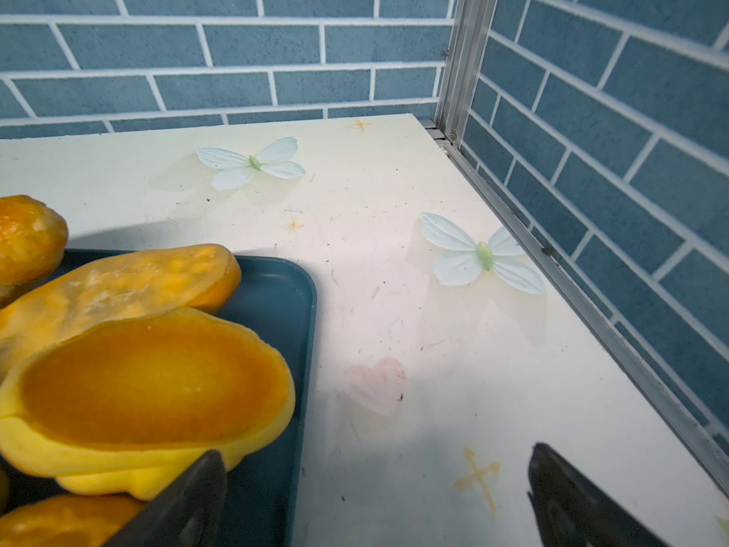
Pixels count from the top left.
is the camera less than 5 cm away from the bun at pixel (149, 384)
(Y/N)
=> N
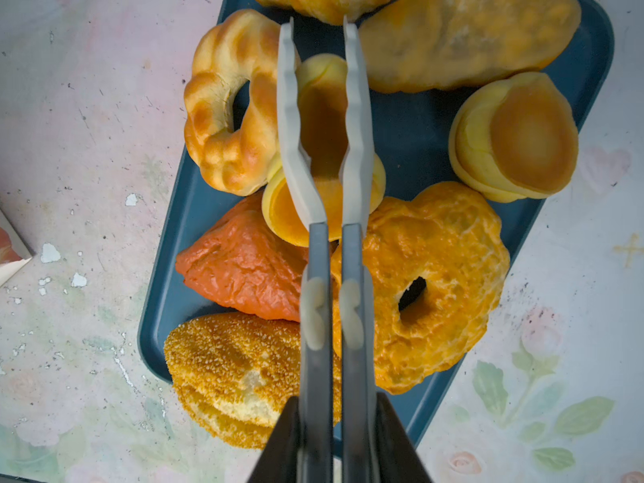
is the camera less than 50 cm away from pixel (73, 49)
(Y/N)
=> Y
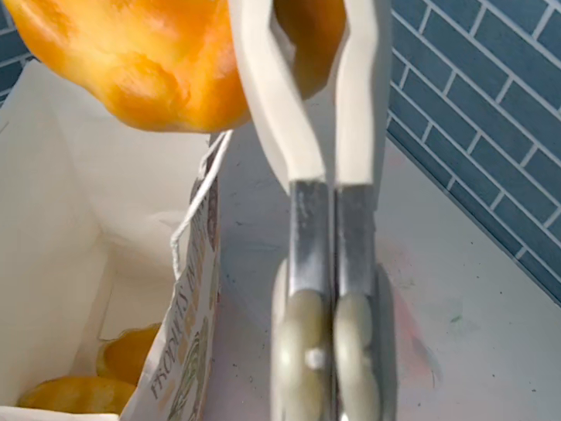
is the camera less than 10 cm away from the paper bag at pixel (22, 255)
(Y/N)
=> N
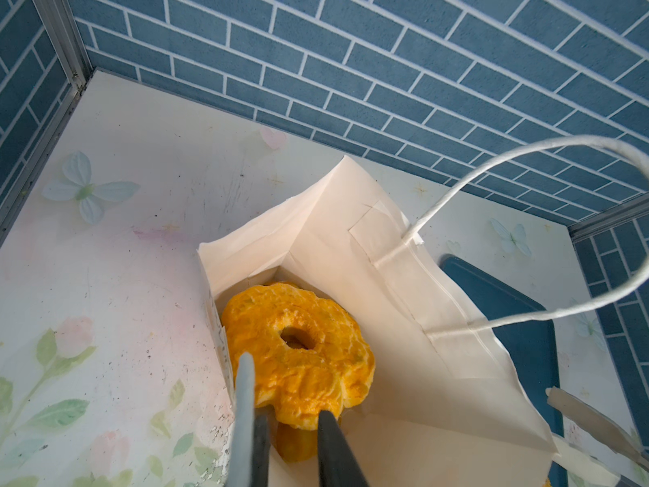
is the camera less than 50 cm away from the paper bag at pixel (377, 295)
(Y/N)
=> Y
